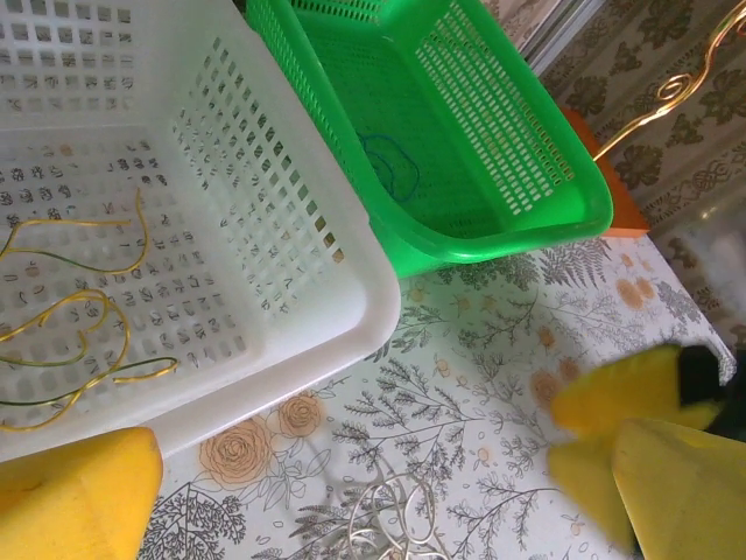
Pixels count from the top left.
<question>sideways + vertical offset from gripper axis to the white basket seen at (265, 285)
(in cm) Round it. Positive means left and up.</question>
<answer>(7, -5)</answer>
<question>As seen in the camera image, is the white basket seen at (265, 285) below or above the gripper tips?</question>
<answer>above</answer>
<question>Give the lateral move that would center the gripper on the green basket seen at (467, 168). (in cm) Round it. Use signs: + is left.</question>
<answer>-9</answer>
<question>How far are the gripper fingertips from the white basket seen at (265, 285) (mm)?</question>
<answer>198</answer>
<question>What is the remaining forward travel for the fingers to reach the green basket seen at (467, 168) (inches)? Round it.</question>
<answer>16</answer>
